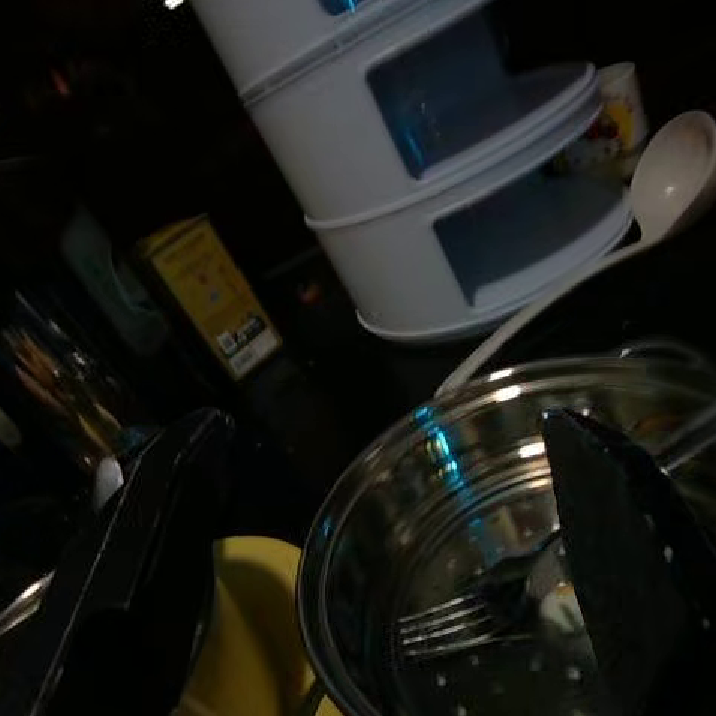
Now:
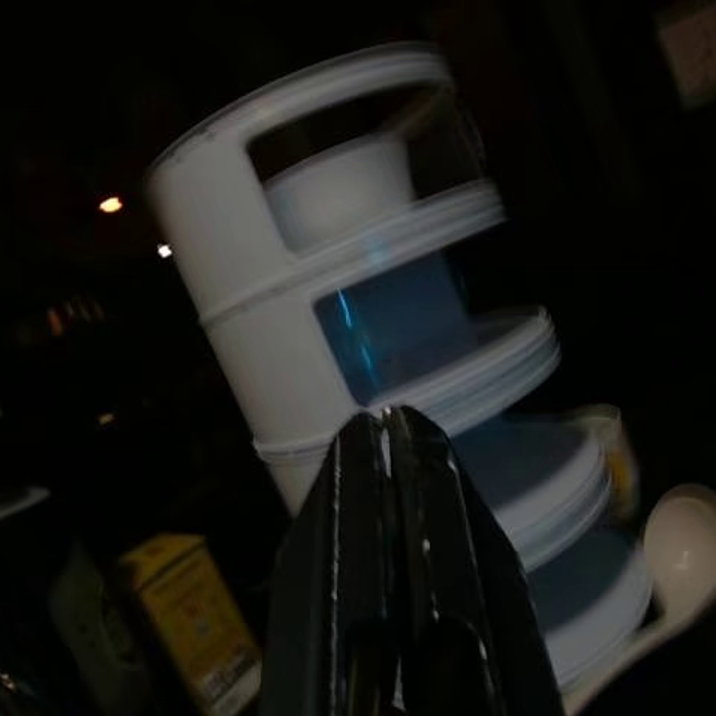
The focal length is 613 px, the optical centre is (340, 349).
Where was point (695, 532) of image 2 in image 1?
[683, 152]
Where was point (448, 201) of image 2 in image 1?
out of view
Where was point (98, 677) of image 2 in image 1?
[117, 316]
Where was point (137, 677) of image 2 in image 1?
[155, 325]
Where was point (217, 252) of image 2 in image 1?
out of view
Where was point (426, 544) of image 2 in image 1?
on the gripper
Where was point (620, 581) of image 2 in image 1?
[605, 220]
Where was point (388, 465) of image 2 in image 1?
on the gripper
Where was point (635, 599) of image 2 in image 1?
[616, 229]
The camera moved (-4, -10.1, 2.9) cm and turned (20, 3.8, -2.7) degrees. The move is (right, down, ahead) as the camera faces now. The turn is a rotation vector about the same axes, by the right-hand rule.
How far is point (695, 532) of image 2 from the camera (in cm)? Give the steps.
Match in image 1: (683, 152)
Lens distortion: small
With the camera's turn undone = (683, 152) rotated by (-20, -3.8, 2.7) degrees = (622, 389)
Shift in y = 389 - 532 = -143 px
Pixels from centre = 389 - 349 = 40 px
Depth = (focal length * move down - pixels from centre * move ahead) / shift = (613 * (-10.1) - 40 * 2.9) / (-143) = (-6191.3 - 116) / (-143) = -6307.3 / (-143) = 44.1 cm
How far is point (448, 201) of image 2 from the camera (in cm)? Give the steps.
Match in image 1: out of view, so can't triangulate
Estimated depth: about 41.9 cm
